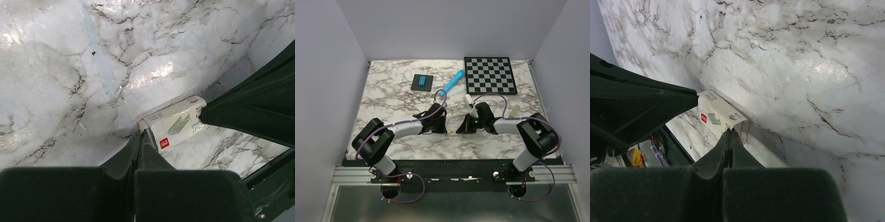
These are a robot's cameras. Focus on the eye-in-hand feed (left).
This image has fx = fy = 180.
### Compute the depth of the little white staple box at (177, 123) in camera coordinates.
Close to 15.5 centimeters.

### For this image, determine the depth of the surface at (191, 46).
It's about 15.3 centimeters away.

### Checking: how far is the surface at (12, 88) from my camera right now?
Roughly 11.3 centimeters.

### Estimate the camera's range to the surface at (128, 128).
I'd estimate 15.6 centimeters.

